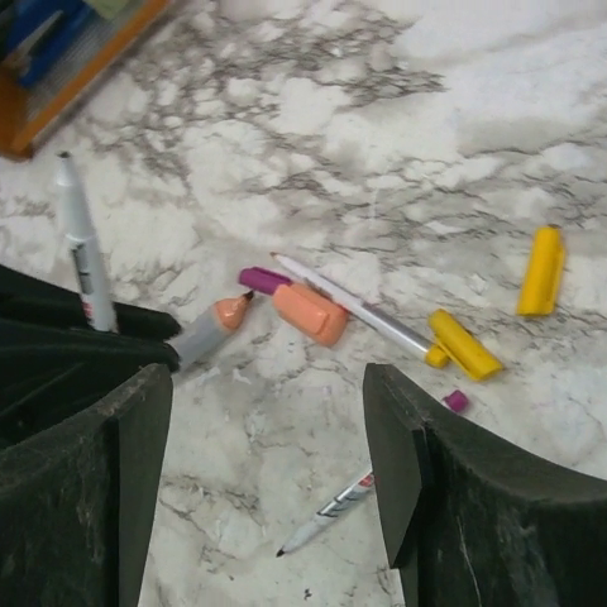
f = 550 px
Question: Which is horizontally closer to the right edge of the image, the orange-pink cap at pixel (x=307, y=311) or the grey pen at pixel (x=206, y=330)?
1: the grey pen
2: the orange-pink cap
Answer: 2

Question: Pick the item nearer the photo's right edge: the grey pen at pixel (x=206, y=330) or the purple-tipped pen at pixel (x=348, y=500)?
1: the purple-tipped pen
2: the grey pen
Answer: 1

Question: Scrolling through this picture from its upper end, which of the purple-tipped pen at pixel (x=348, y=500) or the orange-pink cap at pixel (x=307, y=311) do you come across first?
1: the orange-pink cap
2: the purple-tipped pen
Answer: 1

